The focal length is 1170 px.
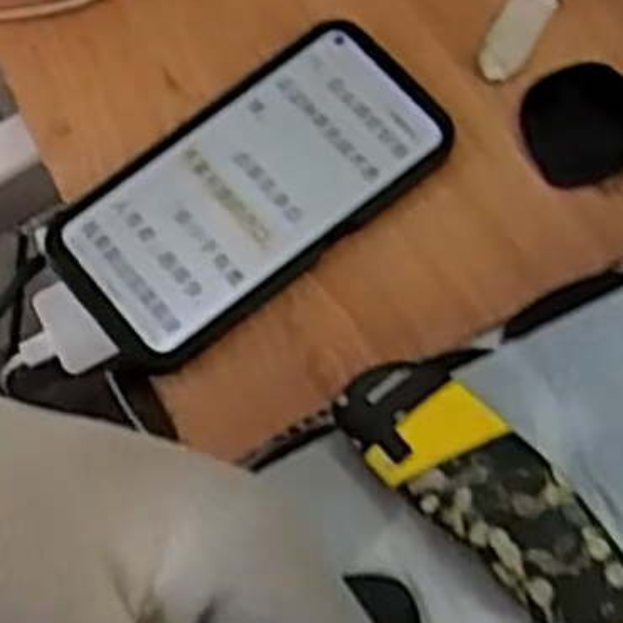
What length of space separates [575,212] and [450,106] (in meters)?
0.069

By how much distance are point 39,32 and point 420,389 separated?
264 mm

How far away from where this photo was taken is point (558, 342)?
1.293 feet

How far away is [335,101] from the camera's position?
0.499m

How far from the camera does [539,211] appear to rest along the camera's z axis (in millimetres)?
496

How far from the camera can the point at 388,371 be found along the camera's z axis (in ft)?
1.234

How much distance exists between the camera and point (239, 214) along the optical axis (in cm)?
47.9

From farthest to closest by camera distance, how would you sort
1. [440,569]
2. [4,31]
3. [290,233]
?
[4,31] → [290,233] → [440,569]

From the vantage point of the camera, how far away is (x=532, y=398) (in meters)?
0.389

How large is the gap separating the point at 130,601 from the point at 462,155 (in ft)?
1.111

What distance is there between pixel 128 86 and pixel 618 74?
0.211 m

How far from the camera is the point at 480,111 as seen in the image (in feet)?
1.662

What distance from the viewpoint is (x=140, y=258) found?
474mm

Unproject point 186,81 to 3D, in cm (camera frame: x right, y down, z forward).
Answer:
(-5.4, -9.9, 50.6)

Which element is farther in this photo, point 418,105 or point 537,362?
point 418,105

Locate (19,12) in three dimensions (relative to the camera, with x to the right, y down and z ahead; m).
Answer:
(-0.132, -0.136, 0.526)

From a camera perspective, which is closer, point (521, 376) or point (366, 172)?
point (521, 376)

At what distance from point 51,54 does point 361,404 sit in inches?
9.64

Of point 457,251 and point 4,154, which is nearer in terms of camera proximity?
point 457,251

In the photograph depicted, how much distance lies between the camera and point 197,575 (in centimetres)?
19.7

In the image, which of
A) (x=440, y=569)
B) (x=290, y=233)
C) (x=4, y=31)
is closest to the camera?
(x=440, y=569)

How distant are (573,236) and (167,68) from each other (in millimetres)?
187

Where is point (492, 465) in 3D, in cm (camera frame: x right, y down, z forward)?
(5.5, 4.7, 36.4)
